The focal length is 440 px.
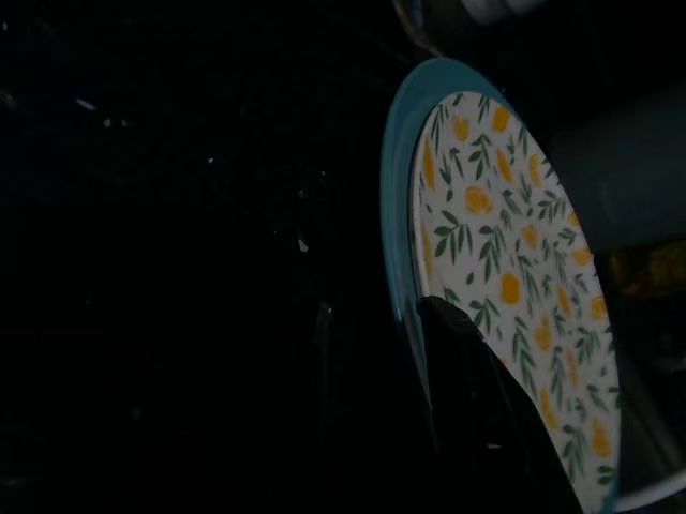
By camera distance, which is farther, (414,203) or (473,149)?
(473,149)

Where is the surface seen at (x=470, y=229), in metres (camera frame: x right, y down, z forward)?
(0.052, -0.012, 0.187)

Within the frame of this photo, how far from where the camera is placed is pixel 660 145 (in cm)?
31.1

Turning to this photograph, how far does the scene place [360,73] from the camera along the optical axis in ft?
0.618

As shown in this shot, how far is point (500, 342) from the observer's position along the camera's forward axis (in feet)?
0.597

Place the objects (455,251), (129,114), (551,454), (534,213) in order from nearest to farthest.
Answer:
1. (551,454)
2. (129,114)
3. (455,251)
4. (534,213)

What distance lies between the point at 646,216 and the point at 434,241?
25.9 centimetres

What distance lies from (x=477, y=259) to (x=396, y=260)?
0.073 meters

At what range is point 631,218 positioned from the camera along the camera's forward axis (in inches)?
13.36

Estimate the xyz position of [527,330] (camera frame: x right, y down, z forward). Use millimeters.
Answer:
(83, 34, 204)

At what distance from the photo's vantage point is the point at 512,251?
0.218 metres

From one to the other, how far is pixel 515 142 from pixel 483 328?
105 millimetres

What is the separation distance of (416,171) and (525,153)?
0.385ft

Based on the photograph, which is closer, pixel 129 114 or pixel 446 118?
pixel 129 114

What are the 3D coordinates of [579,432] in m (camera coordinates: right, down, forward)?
(0.106, 0.080, 0.202)

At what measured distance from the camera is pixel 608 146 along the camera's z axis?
1.102ft

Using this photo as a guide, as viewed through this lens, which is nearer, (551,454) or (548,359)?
(551,454)

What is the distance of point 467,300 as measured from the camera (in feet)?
0.561

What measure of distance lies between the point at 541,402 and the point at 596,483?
0.139 feet

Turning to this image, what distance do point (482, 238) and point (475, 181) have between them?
2.6 cm

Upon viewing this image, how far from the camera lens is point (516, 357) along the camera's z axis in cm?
18.8

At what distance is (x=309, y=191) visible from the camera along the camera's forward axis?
0.142 metres

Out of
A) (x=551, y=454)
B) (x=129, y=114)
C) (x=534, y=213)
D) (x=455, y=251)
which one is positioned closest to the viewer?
(x=551, y=454)
